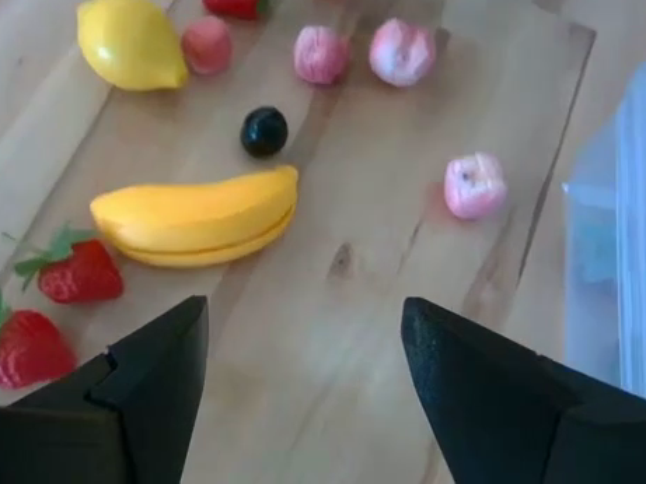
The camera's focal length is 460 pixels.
1. Compared with the lemon @ x=132, y=42, which side edge of the frame is the dark berry @ x=262, y=129 farther from, right or left?
left
2. Imagine a barrier running down the right edge of the frame. Which would be nearer to it sideways, the dark berry @ x=262, y=129 or the lemon @ x=132, y=42?
the dark berry
3. Reading the image from its top edge downward, does the lemon @ x=132, y=42 come after the banana @ x=195, y=214?
no
